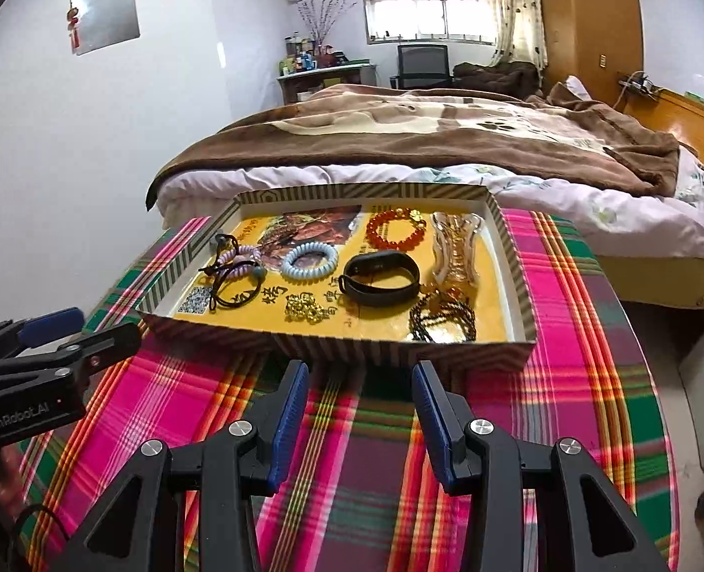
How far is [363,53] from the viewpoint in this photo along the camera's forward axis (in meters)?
2.157

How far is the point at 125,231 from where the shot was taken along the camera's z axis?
117.2 cm

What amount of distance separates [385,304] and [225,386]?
0.139 metres

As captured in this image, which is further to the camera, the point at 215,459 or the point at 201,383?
the point at 201,383

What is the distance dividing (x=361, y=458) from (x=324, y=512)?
0.040 metres

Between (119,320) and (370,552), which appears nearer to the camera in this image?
(370,552)

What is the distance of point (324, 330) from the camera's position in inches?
9.20

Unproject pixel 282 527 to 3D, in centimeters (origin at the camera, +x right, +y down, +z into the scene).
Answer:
(-4.0, 13.4, 12.8)

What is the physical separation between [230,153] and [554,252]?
2.588 ft

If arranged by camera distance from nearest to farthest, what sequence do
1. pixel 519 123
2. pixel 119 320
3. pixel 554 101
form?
pixel 119 320 < pixel 519 123 < pixel 554 101

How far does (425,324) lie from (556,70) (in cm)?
249.1

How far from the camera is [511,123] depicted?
932 mm

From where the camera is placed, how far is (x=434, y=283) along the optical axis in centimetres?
24.0

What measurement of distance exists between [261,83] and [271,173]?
1.911 metres

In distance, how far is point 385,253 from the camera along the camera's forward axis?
265 millimetres

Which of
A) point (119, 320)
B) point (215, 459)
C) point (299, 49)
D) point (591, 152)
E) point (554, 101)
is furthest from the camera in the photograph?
point (299, 49)

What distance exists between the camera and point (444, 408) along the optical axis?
0.276ft

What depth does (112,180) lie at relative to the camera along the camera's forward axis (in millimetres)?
1037

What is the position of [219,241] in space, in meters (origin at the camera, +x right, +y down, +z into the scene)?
(-0.159, -0.054, 0.343)

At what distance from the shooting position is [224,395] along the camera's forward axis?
0.658 ft

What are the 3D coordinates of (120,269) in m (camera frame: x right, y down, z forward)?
(-1.117, -0.084, 1.169)

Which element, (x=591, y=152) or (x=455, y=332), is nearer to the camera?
(x=455, y=332)

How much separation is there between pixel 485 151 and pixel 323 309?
2.066 feet
